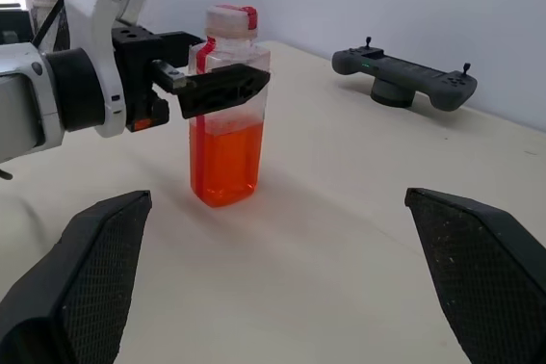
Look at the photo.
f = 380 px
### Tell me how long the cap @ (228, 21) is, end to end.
3.7 centimeters

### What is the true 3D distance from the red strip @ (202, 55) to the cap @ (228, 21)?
3.0 centimeters

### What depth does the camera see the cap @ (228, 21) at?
26.6 centimeters

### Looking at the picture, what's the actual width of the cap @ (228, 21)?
2.3 centimeters

